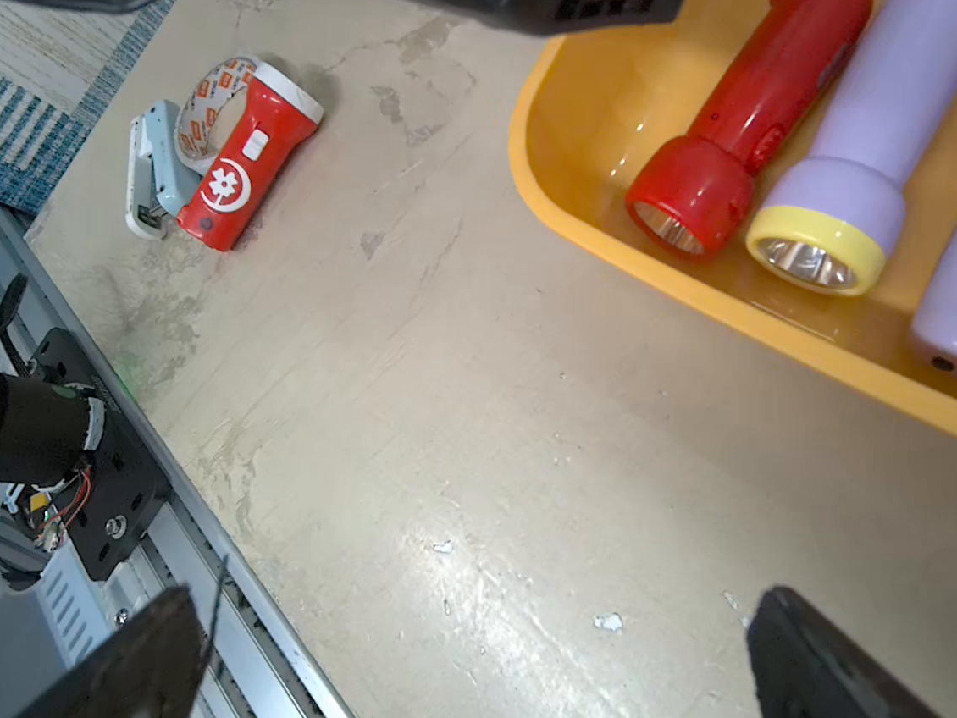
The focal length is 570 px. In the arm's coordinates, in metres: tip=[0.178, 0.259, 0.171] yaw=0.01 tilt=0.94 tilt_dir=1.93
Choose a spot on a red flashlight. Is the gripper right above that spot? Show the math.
Red flashlight: pixel (687, 197)
Spot straight below the gripper: (650, 590)
Gap right in the image ≈ 0.037 m
Gap up in the image ≈ 0.139 m
Image right, in the arm's axes = (cos(yaw), sin(yaw)) = (cos(0.01), sin(0.01)) = (1.000, 0.010)
Image up, in the arm's axes = (-sin(yaw), cos(yaw)) = (-0.010, 1.000)
Move = gap right · image right + gap up · image up = 0.037 · (1.000, 0.010) + 0.139 · (-0.010, 1.000) = (0.036, 0.139) m
Target = tip + move = (0.178, 0.259) + (0.036, 0.139) = (0.214, 0.398) m
Distance to move = √(0.036² + 0.139²) = 0.144 m
Lined up (within 0.02 m)? 0.144 ≥ 0.02, so no
